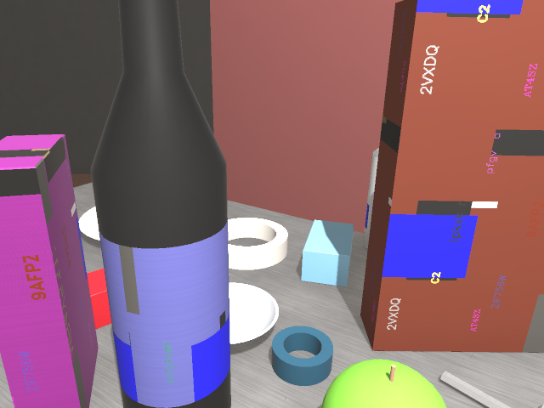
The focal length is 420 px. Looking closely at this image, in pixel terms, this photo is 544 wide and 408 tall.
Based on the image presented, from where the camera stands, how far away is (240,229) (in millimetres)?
579

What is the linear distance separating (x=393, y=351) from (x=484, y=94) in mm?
226

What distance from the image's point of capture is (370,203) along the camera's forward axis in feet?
1.736

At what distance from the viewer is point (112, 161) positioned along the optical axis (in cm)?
21.1

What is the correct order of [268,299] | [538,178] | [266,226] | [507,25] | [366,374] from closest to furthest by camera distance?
[366,374], [507,25], [538,178], [268,299], [266,226]

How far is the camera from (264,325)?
0.387 meters

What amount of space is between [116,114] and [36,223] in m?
0.077

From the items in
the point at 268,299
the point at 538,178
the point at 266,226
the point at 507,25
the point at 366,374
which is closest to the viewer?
the point at 366,374

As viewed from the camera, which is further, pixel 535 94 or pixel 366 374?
pixel 535 94

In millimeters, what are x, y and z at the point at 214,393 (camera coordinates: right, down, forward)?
(-38, 125, 274)

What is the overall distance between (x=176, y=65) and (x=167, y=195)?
0.068 m

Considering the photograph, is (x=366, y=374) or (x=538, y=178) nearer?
(x=366, y=374)

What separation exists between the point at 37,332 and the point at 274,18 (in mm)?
844

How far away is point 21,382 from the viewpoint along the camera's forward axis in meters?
0.260

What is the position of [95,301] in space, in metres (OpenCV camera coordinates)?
(-0.162, 0.089, 0.382)

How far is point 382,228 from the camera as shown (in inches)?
13.58

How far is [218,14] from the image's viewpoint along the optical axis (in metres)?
0.995

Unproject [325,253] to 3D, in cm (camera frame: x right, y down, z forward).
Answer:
(5.9, 5.5, 45.9)

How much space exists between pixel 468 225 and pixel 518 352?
14.0 centimetres

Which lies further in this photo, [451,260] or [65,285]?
[451,260]

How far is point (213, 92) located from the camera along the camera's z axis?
42.06 inches

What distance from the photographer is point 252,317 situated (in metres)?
0.405

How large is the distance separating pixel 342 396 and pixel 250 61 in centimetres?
87.5
